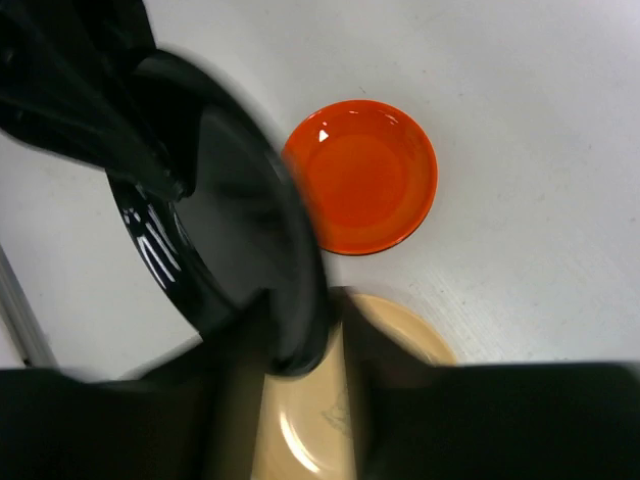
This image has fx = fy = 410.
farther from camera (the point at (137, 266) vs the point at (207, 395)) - The point at (137, 266).
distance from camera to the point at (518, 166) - 37.4 cm.
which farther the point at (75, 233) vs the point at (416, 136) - The point at (75, 233).
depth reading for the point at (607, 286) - 34.3 cm.
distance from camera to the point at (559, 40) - 39.0 cm.
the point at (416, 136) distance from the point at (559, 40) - 17.3 cm.
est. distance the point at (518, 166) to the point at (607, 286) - 12.9 cm.
